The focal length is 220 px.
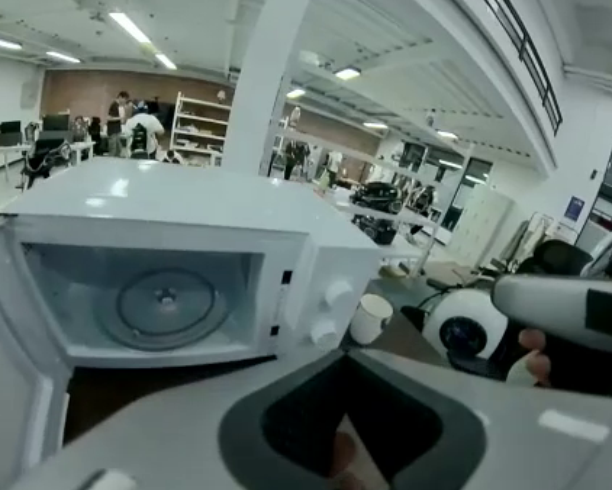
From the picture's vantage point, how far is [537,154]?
6.994 feet

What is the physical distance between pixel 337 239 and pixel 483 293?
2.208 ft

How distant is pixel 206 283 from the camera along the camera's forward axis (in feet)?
1.323

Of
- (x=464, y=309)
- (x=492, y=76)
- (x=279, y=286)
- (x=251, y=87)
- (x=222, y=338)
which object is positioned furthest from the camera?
(x=492, y=76)

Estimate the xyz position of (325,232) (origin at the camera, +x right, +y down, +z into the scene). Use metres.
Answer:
(0.022, -0.014, 0.251)

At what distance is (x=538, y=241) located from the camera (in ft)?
8.986

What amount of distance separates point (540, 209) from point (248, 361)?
541.1 centimetres

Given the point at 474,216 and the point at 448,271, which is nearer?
the point at 448,271

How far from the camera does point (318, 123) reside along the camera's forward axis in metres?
4.887

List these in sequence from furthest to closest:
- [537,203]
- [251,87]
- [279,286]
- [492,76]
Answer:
[537,203], [492,76], [251,87], [279,286]

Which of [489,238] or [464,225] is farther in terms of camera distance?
[464,225]

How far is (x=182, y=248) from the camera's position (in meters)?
0.195

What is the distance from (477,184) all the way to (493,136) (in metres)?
1.154

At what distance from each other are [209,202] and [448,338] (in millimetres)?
825

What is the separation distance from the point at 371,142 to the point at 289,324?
5.407 meters

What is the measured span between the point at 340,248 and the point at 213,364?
0.864 ft

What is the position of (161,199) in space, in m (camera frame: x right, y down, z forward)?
(-0.152, -0.048, 0.215)

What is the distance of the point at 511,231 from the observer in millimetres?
3407

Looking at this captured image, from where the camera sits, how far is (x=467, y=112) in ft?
8.776

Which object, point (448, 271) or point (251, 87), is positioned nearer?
point (251, 87)

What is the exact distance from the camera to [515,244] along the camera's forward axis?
320.2cm

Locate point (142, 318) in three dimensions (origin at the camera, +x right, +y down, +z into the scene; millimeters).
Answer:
(-253, 109, 297)

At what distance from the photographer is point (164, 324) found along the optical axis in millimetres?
303
